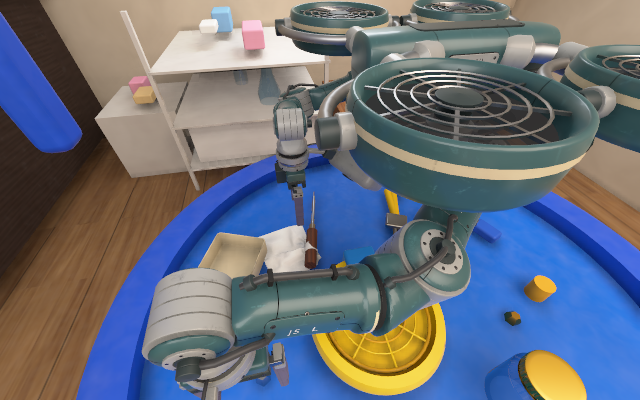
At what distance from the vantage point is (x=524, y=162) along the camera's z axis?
20.2cm

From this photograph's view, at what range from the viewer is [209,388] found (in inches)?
8.68

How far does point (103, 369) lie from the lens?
1.537 ft

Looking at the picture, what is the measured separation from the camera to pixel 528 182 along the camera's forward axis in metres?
0.216

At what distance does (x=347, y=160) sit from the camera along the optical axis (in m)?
0.601

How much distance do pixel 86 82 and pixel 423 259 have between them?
114.42 inches

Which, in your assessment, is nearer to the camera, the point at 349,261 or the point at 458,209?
the point at 458,209

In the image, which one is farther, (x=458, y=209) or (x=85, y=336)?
(x=85, y=336)

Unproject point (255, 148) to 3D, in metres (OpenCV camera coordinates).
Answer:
(-0.464, -0.370, 1.912)

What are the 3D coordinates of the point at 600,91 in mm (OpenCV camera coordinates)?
(332, -128, 315)

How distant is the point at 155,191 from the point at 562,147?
2.263 metres

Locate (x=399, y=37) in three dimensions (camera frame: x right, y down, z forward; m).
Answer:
(0.130, -0.267, 0.437)

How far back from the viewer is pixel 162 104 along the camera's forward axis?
5.009ft

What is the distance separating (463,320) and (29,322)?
1.889 meters

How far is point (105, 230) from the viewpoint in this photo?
1.705 metres

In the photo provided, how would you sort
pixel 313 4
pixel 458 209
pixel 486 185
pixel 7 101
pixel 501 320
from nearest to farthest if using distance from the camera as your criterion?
pixel 486 185
pixel 458 209
pixel 7 101
pixel 501 320
pixel 313 4

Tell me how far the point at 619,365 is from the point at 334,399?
0.555 meters

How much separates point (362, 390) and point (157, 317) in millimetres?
401

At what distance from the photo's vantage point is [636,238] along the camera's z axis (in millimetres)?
1651

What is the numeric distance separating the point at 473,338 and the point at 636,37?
2454mm

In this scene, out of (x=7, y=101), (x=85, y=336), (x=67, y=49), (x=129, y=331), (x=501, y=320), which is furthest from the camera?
(x=67, y=49)

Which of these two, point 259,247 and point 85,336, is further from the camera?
point 85,336

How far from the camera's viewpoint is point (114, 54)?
6.898 ft
